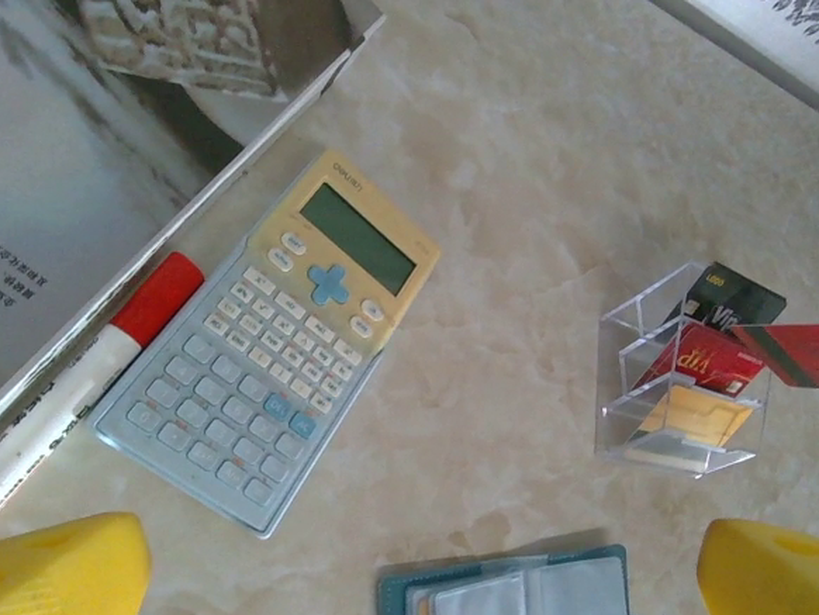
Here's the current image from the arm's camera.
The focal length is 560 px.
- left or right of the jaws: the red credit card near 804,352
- Right.
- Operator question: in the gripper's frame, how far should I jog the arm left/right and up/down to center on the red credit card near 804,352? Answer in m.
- 0.204 metres right; 0.062 metres down.
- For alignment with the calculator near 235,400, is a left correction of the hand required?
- Yes.
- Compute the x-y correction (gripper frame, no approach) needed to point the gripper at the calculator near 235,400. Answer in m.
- 0.074 metres left; 0.044 metres down.
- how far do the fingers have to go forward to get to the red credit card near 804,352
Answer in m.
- 0.194 metres.
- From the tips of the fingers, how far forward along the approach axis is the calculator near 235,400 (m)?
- 0.116 metres.
